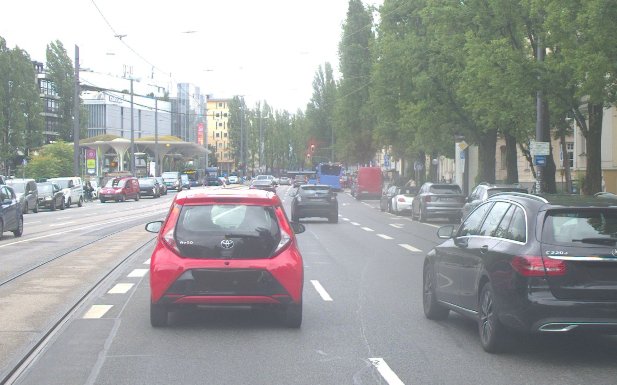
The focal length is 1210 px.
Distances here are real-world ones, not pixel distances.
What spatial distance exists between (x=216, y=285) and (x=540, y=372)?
3411 millimetres

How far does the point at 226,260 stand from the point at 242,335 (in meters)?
0.85

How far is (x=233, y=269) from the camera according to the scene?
1203 centimetres

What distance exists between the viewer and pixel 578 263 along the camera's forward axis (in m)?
9.81

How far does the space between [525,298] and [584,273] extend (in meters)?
0.61

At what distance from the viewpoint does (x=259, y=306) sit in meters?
12.0

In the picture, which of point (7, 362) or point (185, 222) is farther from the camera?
point (185, 222)

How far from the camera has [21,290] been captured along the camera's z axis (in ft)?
55.2

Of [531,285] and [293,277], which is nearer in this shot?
[531,285]

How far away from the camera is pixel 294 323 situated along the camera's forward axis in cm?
1247

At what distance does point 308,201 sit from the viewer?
46856 mm

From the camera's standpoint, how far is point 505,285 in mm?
10553

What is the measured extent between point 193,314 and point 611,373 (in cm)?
437

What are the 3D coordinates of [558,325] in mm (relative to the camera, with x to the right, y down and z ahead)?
(2011, 1061, 9782)

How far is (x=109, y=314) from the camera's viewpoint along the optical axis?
553 inches

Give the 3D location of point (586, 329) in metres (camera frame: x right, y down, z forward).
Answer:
(2.23, 1.09, 9.75)

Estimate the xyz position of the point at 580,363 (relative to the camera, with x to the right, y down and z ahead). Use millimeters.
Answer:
(2434, 1521, 10878)

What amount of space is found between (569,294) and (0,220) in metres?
24.3

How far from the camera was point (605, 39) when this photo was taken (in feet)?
119

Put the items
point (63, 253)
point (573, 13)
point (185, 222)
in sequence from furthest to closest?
point (573, 13) → point (63, 253) → point (185, 222)

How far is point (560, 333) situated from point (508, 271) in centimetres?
64

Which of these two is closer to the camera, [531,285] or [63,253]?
[531,285]

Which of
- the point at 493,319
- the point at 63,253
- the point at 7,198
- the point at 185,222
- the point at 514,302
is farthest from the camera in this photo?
the point at 7,198
